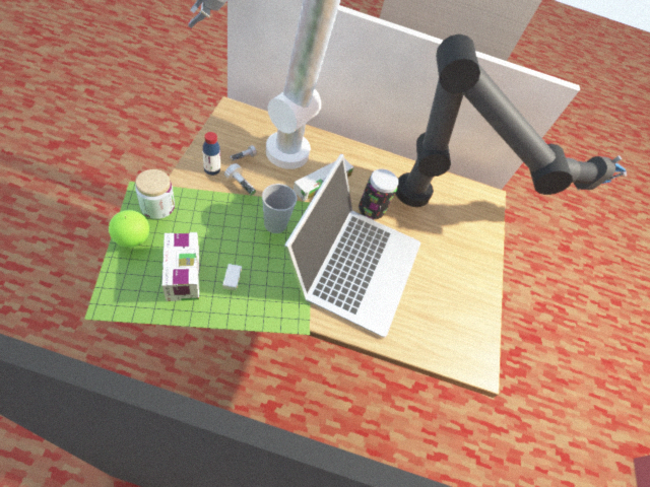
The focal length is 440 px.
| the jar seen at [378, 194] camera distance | 1.1 meters |
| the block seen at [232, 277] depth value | 1.0 meters |
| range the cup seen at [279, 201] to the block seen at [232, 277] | 0.2 meters |
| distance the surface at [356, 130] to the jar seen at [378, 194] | 0.4 meters |
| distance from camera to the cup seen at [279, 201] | 1.1 meters |
